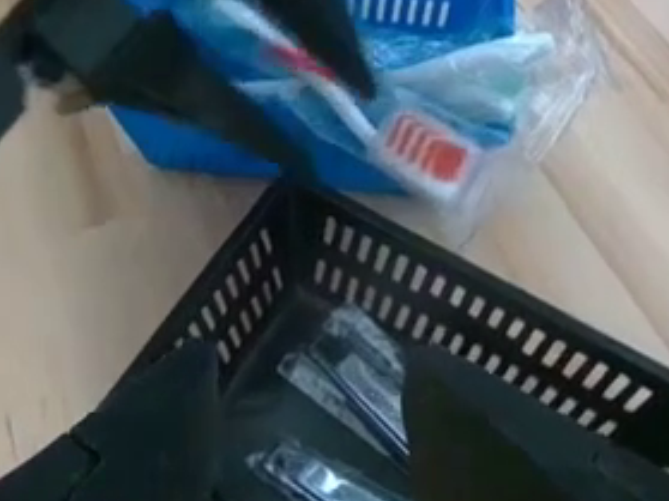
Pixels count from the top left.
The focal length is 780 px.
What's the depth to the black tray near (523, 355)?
0.264 m
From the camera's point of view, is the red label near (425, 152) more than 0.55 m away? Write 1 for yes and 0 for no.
0
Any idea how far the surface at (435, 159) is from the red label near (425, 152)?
0.005 m
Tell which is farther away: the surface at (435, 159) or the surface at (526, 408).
the surface at (435, 159)
